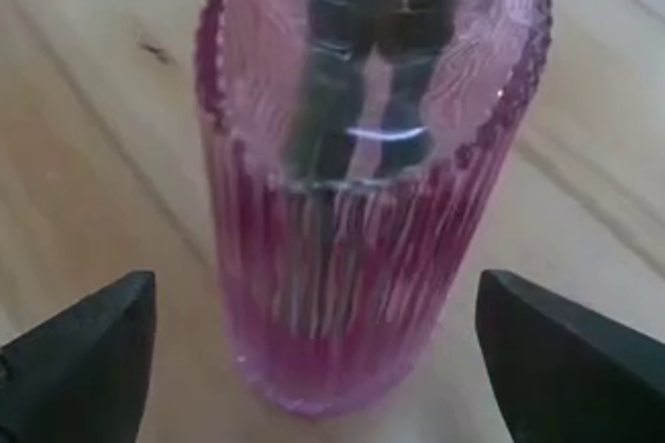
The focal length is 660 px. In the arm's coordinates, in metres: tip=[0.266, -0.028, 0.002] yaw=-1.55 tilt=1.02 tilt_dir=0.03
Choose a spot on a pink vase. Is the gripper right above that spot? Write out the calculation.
Pink vase: at (376, 135)
Spot straight below the gripper: (318, 293)
Error right in the picture ≈ 0.004 m
Error up in the picture ≈ -0.003 m
Picture right, in the arm's axes = (cos(yaw), sin(yaw)) = (cos(-1.55), sin(-1.55)) = (0.021, -1.000)
Picture up, in the arm's axes = (-sin(yaw), cos(yaw)) = (1.000, 0.021)
Move = error right × picture right + error up × picture up = 0.004 × (0.021, -1.000) + (-0.003) × (1.000, 0.021) = (-0.003, -0.004) m
Target = tip + move = (0.266, -0.028) + (-0.003, -0.004) = (0.263, -0.032) m
Distance to move = √((-0.003)² + (-0.004)²) = 0.005 m
Lined up (within 0.02 m)? 0.005 < 0.02, so yes
